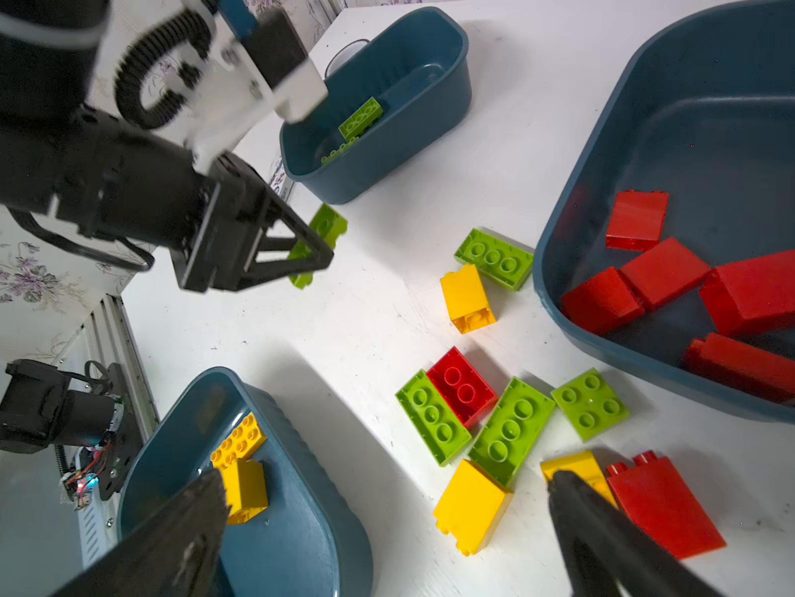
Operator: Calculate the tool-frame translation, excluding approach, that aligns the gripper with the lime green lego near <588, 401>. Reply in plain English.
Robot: The in-plane displacement from the gripper axis to the lime green lego near <588, 401> amounts to 13.2 centimetres to the right and 6.4 centimetres down.
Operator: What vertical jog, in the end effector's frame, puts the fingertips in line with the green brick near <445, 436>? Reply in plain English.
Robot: The TCP, moving up or down in the gripper's frame to center on the green brick near <445, 436>, needs to go 11.7 centimetres down.
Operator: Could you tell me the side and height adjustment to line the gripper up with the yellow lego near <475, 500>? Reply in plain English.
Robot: Move 5.9 centimetres to the right and 11.3 centimetres down to align with the yellow lego near <475, 500>.
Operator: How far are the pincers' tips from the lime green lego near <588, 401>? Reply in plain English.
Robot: It's 17.7 centimetres.
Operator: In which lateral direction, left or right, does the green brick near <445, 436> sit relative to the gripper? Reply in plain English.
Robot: Right, as far as I can tell.
